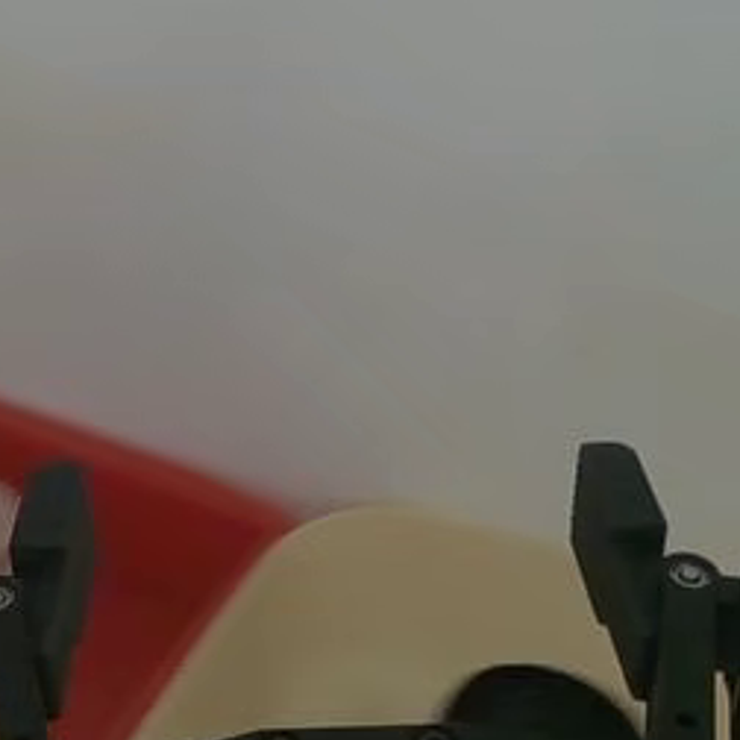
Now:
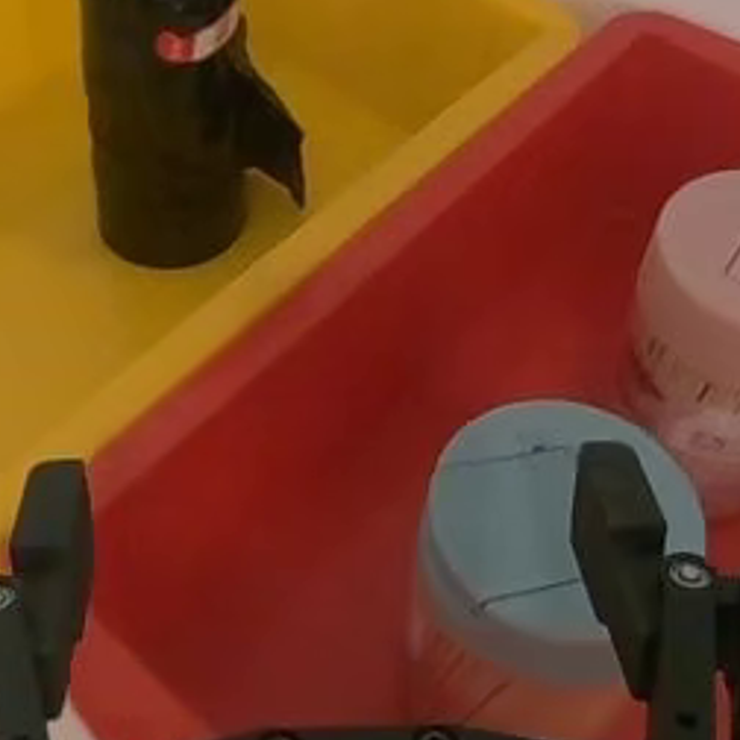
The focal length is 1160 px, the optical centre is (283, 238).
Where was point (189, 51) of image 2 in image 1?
out of view
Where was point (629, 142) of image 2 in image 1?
out of view
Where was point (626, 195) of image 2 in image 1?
out of view
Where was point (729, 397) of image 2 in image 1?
out of view
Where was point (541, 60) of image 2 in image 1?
out of view
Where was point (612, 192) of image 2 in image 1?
out of view
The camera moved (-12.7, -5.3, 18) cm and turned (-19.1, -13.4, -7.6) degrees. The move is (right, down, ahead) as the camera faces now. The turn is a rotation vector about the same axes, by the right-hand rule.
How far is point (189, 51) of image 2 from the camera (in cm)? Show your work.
Same point in image 1: out of view, so can't triangulate
Depth ≈ 28.7 cm
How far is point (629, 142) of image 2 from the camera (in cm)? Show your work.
Same point in image 1: out of view, so can't triangulate
Depth ≈ 34.1 cm
